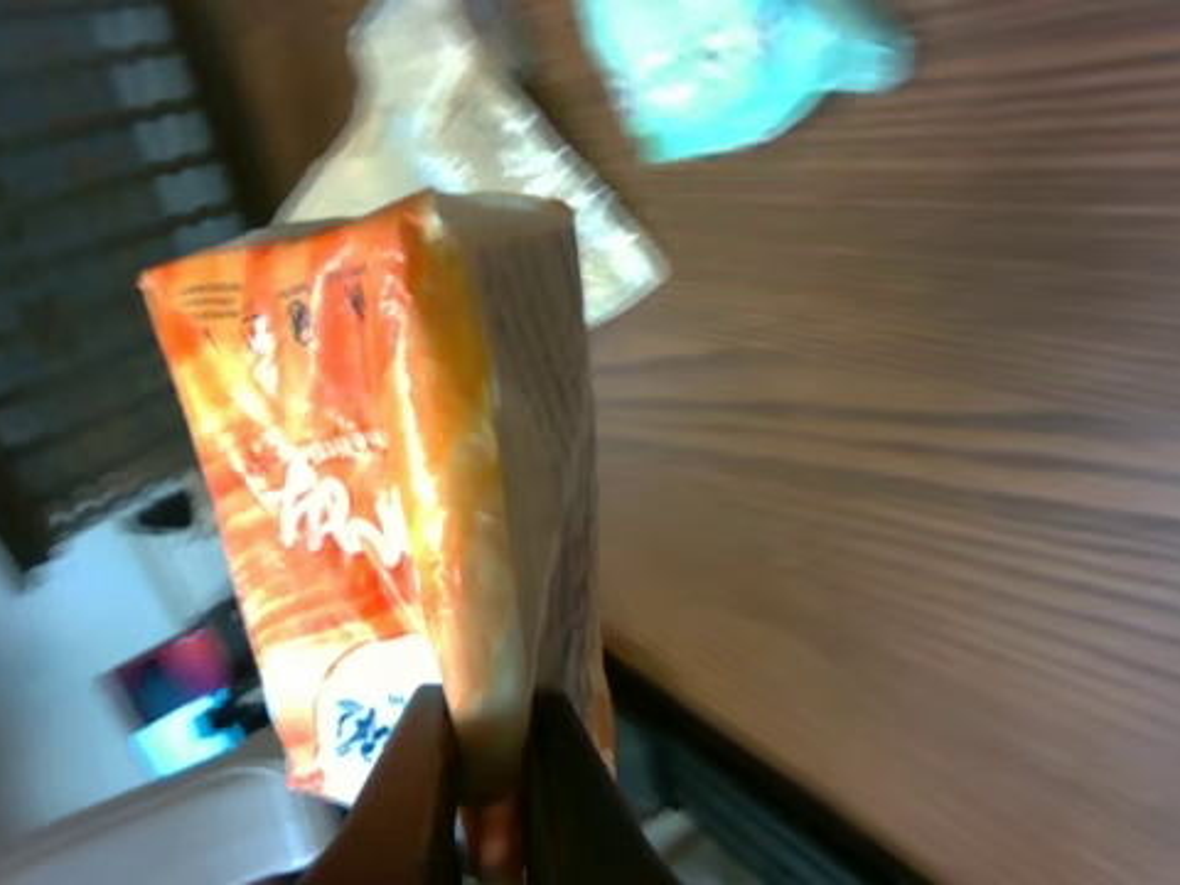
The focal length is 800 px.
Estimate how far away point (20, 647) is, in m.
2.882
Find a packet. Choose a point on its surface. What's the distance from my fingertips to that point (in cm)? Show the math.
Where the fingertips would meet: pixel (512, 732), depth ≈ 9.5 cm
Packet: pixel (387, 286), depth ≈ 8.0 cm
Ahead = object depth - fingertip depth = 8.0 - 9.5 = -1.5 cm
Right of the fingertips ≈ -1.2 cm
Down from the fingertips ≈ -5.0 cm
Distance = sqrt(ahead^2 + right^2 + down^2) = sqrt((-1.5)^2 + (-1.2)^2 + (-5.0)^2) = 5.4 cm
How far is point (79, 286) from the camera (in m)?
0.529
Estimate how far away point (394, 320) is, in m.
0.079
